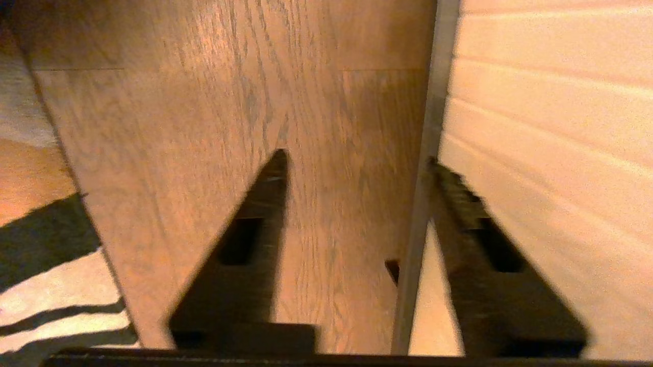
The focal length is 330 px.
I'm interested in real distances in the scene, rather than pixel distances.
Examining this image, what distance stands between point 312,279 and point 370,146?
0.25 m

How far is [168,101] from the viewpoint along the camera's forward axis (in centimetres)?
39.2

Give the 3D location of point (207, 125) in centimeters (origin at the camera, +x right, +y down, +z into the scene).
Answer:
(-15.2, -7.5, 41.4)

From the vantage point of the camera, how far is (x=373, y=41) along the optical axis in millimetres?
407

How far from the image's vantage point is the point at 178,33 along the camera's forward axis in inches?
14.42

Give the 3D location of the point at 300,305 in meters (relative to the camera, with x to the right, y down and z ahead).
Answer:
(-0.048, 0.211, 0.575)

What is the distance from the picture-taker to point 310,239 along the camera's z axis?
52.0 centimetres

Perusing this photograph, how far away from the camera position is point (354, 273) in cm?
56.9

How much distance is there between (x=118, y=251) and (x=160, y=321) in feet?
0.49

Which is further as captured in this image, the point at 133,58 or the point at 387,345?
the point at 387,345

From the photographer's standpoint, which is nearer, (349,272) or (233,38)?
(233,38)

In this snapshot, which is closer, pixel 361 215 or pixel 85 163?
pixel 85 163

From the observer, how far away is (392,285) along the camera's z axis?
1.959 ft

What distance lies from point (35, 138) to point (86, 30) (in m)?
0.14

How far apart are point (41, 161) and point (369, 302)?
0.53 meters

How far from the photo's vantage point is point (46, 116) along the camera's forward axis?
37.5cm

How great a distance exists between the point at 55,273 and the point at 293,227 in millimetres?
336

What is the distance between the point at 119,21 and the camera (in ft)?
1.15

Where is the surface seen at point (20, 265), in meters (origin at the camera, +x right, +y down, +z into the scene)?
(-0.413, 0.108, 0.438)

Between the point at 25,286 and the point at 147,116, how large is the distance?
0.31 metres

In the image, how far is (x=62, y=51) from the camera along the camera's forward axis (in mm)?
353
